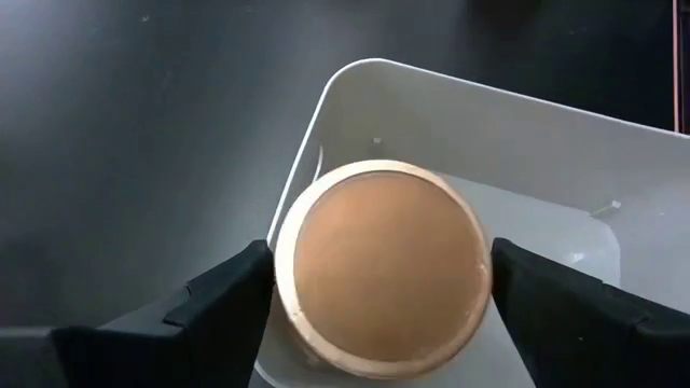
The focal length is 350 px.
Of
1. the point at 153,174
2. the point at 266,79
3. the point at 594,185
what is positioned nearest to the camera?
the point at 594,185

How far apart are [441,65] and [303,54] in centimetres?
9.8

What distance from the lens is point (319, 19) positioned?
25.3 centimetres

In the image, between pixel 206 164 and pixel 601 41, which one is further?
pixel 601 41

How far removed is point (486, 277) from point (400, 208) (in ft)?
0.09

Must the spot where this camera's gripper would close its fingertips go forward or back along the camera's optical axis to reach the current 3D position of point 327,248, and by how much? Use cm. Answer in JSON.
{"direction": "back", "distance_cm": 2.6}

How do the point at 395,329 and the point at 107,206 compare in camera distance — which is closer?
the point at 395,329

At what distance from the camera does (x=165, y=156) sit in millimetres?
220

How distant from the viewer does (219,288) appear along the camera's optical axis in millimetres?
72

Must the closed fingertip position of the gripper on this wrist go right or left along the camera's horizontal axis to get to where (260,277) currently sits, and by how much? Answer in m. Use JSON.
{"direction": "left", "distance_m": 0.033}

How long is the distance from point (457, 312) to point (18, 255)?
0.25 m

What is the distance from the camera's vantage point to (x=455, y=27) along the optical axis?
0.26m

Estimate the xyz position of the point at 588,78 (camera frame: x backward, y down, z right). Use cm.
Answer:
(-24.9, -8.6, 17.3)

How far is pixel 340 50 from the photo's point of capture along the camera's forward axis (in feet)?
0.81

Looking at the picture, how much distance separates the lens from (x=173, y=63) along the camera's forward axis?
23.9cm

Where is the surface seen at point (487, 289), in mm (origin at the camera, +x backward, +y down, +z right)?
(-84, 22, 34)

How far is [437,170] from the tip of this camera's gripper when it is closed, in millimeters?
133

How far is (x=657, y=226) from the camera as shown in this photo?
186mm

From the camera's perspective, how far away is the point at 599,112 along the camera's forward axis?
241 millimetres

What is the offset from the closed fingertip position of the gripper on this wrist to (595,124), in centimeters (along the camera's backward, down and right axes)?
(-4.7, -5.2, 10.2)

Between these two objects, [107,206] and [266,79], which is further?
[266,79]

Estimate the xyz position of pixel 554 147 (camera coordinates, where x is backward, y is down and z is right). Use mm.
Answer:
(-178, -26, 106)

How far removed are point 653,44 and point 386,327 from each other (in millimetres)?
320

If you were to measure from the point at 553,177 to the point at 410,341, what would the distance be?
16.6cm

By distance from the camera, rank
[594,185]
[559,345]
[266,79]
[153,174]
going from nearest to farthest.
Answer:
[559,345] → [594,185] → [153,174] → [266,79]

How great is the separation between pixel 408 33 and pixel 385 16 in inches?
0.86

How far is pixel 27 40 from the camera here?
23.9cm
